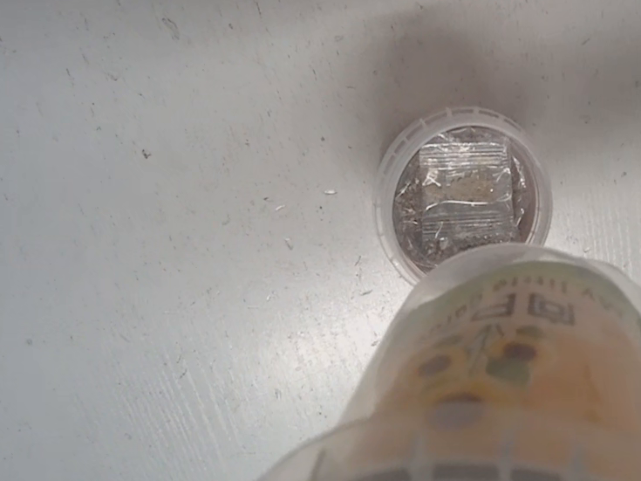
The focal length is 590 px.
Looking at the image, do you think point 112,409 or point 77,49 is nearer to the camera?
point 77,49

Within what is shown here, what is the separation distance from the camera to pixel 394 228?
22.9 centimetres

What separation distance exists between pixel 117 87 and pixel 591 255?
0.235 metres

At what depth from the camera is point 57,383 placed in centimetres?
29.3

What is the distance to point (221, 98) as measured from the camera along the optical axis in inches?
10.35

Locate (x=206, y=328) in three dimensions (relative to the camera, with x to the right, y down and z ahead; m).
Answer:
(-0.048, 0.039, 0.290)

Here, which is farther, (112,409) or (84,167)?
(112,409)

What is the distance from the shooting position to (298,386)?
30.0 cm

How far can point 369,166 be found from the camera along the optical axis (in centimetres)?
27.4

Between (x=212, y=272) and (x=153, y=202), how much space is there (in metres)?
0.038

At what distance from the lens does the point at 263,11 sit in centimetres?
25.4

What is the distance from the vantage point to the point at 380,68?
0.861 ft

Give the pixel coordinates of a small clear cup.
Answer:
(464, 210)

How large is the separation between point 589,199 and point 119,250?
22.5cm

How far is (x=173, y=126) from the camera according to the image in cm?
26.5

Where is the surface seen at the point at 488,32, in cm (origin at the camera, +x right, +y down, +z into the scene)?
(7.9, -9.0, 26.0)
